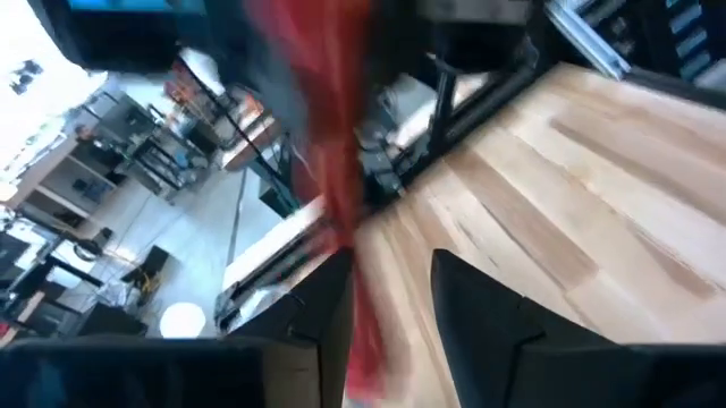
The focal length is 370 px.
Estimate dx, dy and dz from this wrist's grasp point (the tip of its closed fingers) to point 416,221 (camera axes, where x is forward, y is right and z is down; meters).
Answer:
(0.425, 0.064, 0.002)

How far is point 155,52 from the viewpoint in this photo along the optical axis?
14.1 cm

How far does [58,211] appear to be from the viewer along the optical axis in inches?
176.62

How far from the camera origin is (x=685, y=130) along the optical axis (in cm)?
35.8

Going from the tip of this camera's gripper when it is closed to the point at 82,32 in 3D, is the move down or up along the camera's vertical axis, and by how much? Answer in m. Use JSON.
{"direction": "up", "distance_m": 0.081}

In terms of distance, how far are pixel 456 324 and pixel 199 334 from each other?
20.29 inches

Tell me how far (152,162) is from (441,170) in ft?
17.852

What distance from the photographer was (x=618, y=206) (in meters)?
0.355

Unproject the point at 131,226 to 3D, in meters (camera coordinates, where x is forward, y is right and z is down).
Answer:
(4.966, -3.197, 0.261)

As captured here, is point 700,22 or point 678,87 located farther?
point 700,22

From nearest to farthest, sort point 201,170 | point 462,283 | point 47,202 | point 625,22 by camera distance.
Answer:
point 462,283 → point 625,22 → point 47,202 → point 201,170

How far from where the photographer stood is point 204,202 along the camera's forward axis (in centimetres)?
473.7

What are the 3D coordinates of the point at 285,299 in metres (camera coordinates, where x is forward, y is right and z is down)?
(0.072, -0.016, 0.018)

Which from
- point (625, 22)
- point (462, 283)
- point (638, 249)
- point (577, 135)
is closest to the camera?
point (462, 283)

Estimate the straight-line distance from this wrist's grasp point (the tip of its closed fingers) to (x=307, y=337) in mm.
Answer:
55

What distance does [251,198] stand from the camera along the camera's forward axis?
3.747 metres

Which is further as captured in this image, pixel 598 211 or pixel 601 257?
pixel 598 211

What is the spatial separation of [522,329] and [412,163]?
0.542 m

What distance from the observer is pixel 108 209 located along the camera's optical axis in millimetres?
4833

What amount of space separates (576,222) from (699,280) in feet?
0.361

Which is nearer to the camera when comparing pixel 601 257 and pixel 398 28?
pixel 398 28

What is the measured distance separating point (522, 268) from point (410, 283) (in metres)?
0.142

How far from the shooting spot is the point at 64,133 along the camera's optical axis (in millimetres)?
4257

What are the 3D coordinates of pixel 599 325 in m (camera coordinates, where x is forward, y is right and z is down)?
(0.302, 0.194, 0.099)

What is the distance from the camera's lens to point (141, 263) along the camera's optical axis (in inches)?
158.13

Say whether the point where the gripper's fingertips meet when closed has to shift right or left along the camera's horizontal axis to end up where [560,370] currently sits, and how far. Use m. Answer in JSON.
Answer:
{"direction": "right", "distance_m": 0.017}
